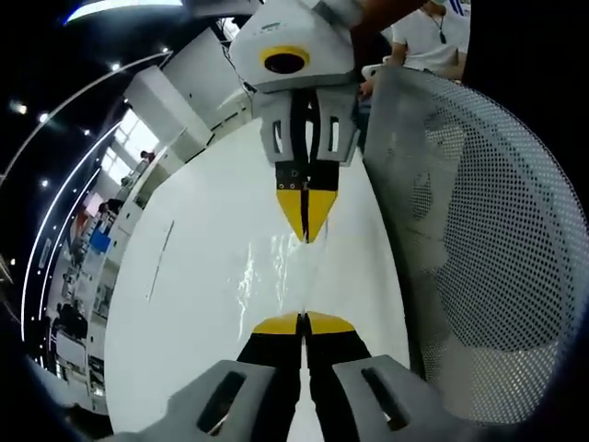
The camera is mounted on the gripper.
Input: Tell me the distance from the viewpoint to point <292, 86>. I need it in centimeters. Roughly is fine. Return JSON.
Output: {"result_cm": 12}
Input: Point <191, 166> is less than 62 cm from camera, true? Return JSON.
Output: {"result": false}
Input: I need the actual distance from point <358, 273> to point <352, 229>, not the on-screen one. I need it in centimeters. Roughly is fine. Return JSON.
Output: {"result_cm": 6}
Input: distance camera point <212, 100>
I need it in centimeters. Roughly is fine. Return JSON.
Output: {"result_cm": 365}
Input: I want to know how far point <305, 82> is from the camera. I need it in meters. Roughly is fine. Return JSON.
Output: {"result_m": 0.12}
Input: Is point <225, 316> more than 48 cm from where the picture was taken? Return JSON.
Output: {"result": false}
